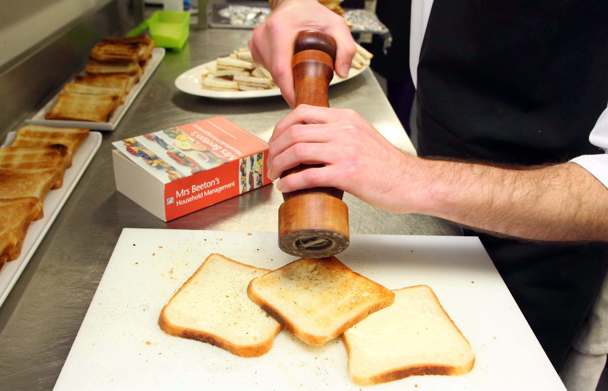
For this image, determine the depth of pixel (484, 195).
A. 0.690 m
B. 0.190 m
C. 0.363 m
A
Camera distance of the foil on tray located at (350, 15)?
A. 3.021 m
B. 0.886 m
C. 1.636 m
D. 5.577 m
C
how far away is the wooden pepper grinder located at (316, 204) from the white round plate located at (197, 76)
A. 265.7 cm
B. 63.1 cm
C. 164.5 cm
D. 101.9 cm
B
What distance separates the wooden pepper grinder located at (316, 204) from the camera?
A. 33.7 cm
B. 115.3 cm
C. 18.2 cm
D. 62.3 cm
D
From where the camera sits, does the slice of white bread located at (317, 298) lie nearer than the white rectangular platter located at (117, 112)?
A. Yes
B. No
A
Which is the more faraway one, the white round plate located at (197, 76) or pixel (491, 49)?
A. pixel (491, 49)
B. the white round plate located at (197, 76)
B
